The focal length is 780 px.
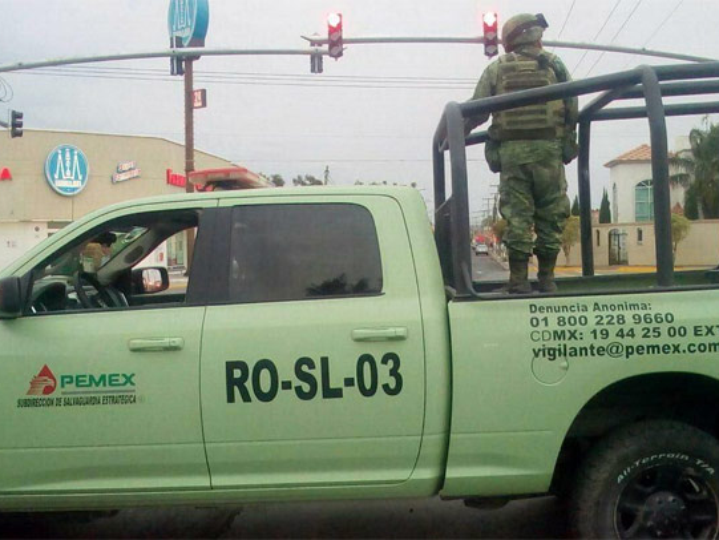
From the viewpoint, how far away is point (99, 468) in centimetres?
366

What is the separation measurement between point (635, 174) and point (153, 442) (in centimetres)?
742

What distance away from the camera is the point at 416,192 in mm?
3935

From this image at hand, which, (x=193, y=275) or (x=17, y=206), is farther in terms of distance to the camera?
(x=17, y=206)

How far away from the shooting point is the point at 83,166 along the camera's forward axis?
1568 inches

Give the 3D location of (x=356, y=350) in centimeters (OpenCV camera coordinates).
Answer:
(-1, 37, 356)

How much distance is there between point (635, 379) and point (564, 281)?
172cm

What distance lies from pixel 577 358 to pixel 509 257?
95 centimetres

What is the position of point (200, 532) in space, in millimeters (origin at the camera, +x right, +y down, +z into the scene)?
(-909, 1500, 4520)

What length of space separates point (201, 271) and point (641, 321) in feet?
6.80

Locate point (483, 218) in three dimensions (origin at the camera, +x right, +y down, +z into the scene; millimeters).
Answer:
(2881, -1192, 18142)

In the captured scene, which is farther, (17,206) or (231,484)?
(17,206)

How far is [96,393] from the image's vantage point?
363cm

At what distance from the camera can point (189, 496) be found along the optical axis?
3.65 m

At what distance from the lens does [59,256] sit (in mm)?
3905

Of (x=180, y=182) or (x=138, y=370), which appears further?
(x=180, y=182)

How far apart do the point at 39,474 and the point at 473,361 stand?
207 centimetres

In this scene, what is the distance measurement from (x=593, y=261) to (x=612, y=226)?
8.68ft

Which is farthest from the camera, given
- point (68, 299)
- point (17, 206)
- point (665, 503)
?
point (17, 206)

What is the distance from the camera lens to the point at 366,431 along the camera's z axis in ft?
11.7

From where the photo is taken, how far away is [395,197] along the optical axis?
3.86 m

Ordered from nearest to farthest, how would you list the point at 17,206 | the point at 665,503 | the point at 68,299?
the point at 665,503, the point at 68,299, the point at 17,206

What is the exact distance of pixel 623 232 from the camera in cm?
801
